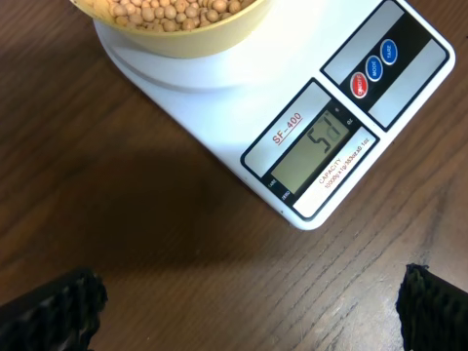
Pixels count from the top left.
Of the pair the display at <322, 137> and the bowl at <200, 42>, the one farther out is the display.
The length of the display at <322, 137> is about 5.1 cm.
The estimated width of the display at <322, 137> is 1.9 cm.
